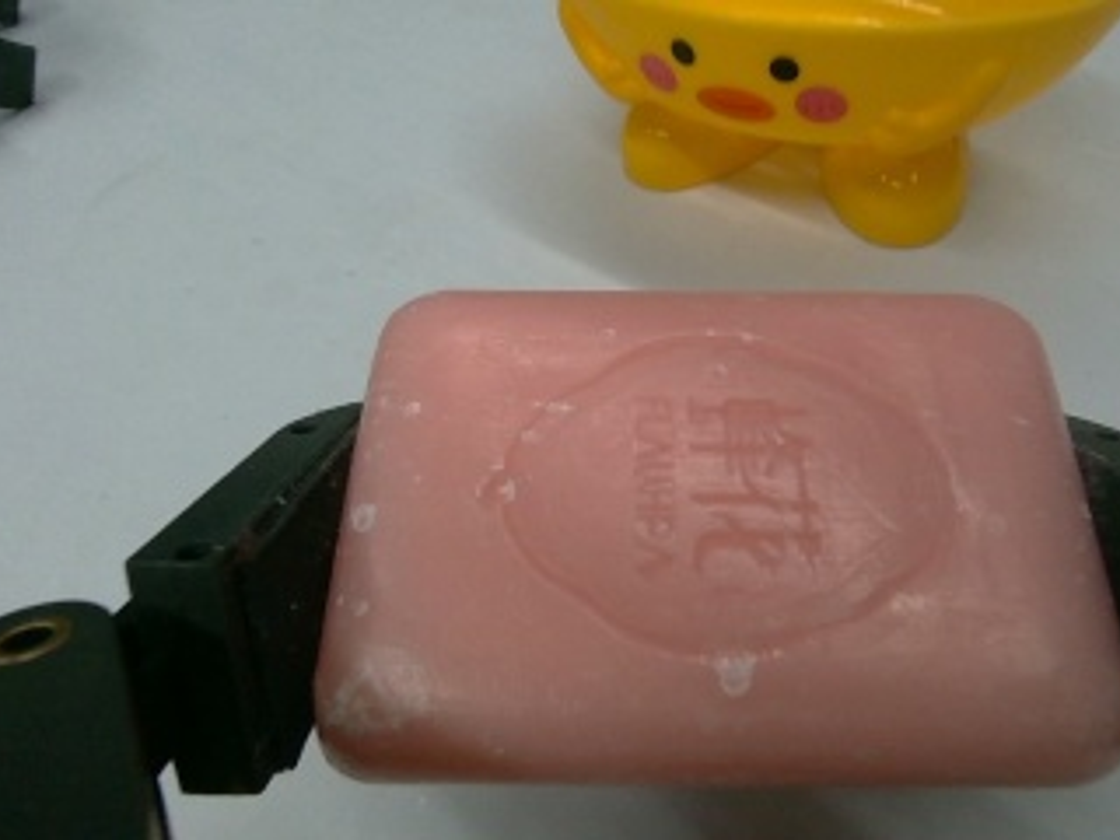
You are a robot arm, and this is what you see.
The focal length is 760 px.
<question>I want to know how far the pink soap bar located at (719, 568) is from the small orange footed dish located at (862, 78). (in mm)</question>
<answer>106 millimetres</answer>
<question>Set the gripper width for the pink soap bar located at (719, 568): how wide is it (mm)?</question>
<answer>49 millimetres</answer>
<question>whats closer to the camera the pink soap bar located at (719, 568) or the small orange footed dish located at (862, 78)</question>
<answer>the pink soap bar</answer>
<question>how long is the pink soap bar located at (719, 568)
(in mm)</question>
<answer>73 millimetres</answer>
